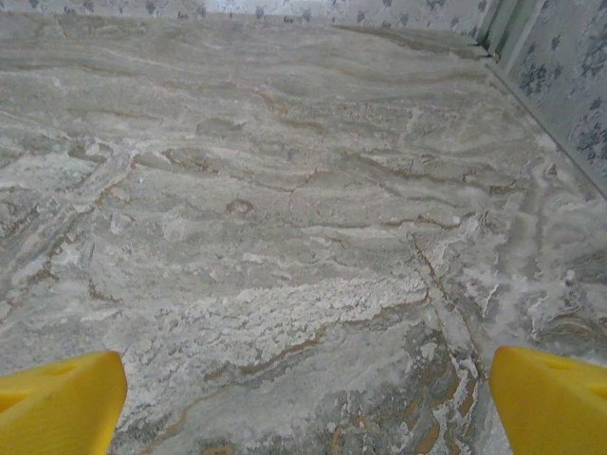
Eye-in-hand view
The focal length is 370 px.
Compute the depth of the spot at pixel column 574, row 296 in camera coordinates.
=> It's 0.186 meters away.
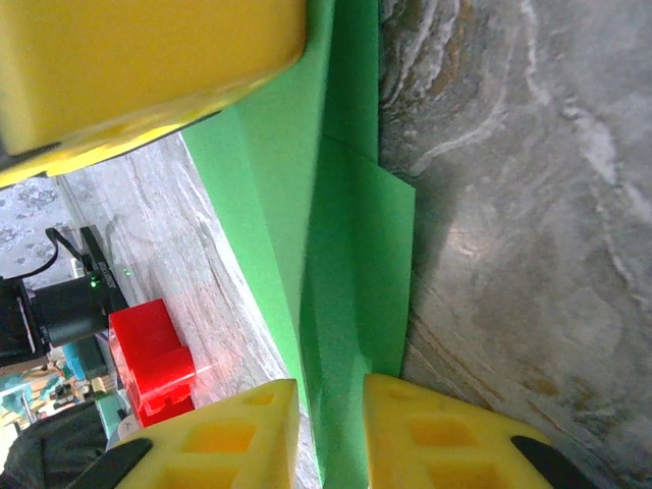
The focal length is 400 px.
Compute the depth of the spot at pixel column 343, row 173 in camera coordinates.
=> It's 0.080 meters away.
